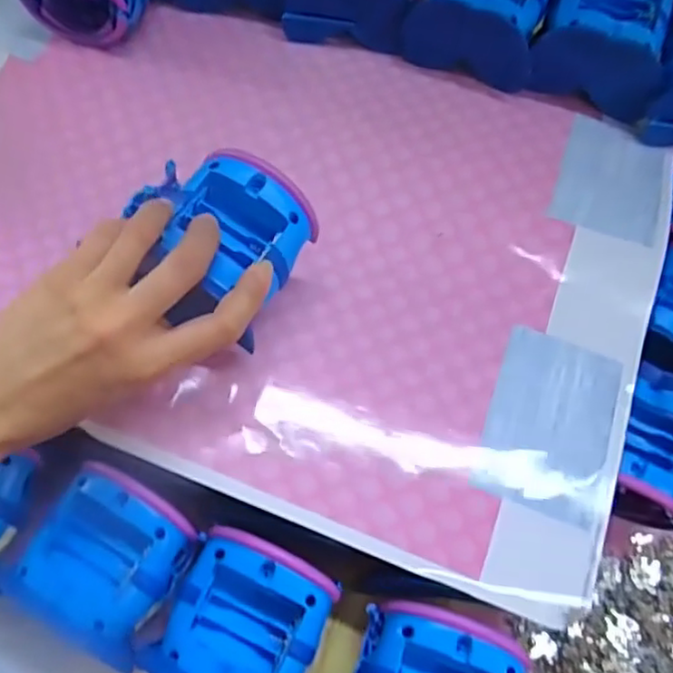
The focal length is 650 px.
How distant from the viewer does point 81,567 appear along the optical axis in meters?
0.34

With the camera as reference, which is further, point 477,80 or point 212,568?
point 477,80

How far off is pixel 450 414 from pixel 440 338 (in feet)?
0.16

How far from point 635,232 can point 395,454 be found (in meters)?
0.22

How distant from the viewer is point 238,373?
37.6 cm

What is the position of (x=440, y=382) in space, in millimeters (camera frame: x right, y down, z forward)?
(61, 27, 385)

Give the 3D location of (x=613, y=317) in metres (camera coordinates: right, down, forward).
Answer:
(0.172, -0.011, 0.411)

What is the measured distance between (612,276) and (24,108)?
1.382 feet

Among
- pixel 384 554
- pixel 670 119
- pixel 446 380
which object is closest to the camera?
pixel 384 554

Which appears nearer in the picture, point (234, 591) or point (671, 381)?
point (234, 591)

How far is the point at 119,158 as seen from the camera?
0.44 meters

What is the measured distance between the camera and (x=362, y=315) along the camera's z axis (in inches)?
15.90

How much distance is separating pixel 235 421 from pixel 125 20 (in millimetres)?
306

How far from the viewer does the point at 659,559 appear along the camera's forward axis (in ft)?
1.37

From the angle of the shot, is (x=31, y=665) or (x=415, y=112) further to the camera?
(x=415, y=112)

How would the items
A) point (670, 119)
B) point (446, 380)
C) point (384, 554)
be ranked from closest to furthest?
point (384, 554) → point (446, 380) → point (670, 119)

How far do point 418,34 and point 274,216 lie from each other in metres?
0.21

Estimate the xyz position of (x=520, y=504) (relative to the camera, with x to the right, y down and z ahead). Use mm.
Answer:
(99, 91, 355)

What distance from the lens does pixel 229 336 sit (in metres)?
0.32

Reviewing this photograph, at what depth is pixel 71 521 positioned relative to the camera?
13.77 inches

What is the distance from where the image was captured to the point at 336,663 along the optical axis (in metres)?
0.38

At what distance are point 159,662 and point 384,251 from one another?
0.27m

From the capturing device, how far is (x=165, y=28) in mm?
503
